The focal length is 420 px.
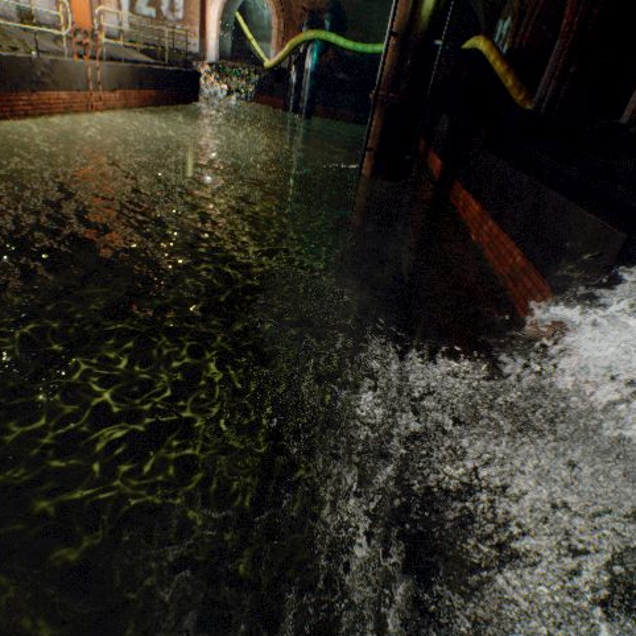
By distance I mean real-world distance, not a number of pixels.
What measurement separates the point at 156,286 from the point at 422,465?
8981 mm

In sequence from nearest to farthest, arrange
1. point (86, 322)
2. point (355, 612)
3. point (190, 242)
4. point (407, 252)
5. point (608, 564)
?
point (608, 564) → point (355, 612) → point (86, 322) → point (407, 252) → point (190, 242)

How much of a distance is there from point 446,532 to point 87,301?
961 centimetres

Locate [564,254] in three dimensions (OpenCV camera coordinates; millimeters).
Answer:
(2204, -564, 3909)

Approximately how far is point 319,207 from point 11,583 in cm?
2036

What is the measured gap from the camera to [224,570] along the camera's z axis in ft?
18.1

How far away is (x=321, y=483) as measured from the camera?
6.83m

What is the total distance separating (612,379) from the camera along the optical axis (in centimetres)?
298

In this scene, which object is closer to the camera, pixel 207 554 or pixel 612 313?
pixel 612 313

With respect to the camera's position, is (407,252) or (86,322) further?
(407,252)

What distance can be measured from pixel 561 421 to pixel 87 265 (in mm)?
12008

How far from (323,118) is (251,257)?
11761 millimetres

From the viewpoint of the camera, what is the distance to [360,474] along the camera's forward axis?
6.88 meters

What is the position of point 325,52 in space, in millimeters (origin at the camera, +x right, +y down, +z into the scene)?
(319, -13290, 21905)

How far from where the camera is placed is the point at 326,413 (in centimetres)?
838

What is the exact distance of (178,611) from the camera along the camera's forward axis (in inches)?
199

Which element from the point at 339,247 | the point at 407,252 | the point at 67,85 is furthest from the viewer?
the point at 339,247

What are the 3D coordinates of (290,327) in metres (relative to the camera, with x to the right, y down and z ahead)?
(-0.76, 0.29, 11.50)

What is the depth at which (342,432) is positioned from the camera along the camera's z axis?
787cm

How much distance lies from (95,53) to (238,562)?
1557 cm

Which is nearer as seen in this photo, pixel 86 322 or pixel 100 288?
pixel 86 322

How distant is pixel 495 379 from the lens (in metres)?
3.42

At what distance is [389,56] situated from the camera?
912cm
